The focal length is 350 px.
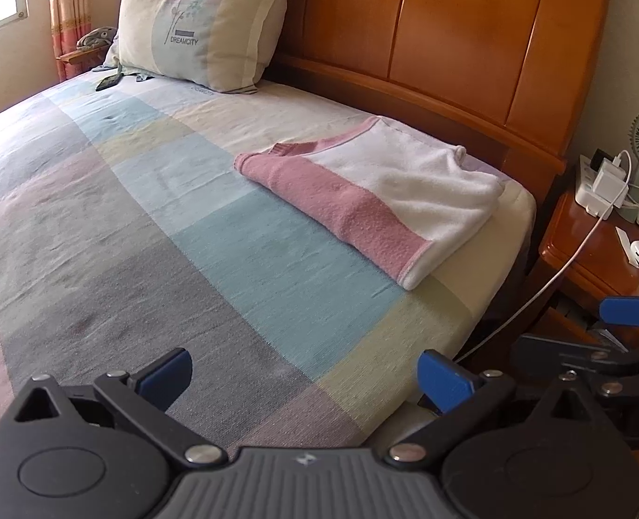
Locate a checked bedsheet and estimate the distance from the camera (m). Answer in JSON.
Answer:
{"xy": [170, 235], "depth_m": 0.378}

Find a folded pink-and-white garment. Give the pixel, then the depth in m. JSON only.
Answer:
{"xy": [380, 198], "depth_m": 0.365}

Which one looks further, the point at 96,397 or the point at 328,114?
the point at 328,114

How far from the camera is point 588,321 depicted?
392 millimetres

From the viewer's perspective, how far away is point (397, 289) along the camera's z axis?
34.2cm

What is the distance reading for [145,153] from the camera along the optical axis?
517 mm

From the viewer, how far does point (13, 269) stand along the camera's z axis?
31.8 centimetres

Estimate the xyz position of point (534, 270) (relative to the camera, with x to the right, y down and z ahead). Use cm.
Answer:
(30.4, 1.3, 42.4)

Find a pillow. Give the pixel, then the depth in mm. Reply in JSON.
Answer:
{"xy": [202, 25], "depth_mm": 640}

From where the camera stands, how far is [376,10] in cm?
57.4

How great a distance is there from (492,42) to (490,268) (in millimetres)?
406

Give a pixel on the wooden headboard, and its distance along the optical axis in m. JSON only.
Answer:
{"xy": [450, 39], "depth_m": 0.511}

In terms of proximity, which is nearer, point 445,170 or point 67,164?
point 445,170

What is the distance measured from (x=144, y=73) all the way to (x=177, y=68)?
0.255 meters

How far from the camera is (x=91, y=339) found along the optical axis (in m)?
0.273

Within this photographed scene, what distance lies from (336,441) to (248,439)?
0.068 m

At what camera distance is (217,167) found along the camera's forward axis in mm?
489

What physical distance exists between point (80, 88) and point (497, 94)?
1.286 meters

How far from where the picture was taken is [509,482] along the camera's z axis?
0.047m

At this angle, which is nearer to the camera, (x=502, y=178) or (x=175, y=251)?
(x=175, y=251)

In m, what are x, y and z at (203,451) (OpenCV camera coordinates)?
(-0.024, 0.040, 0.062)
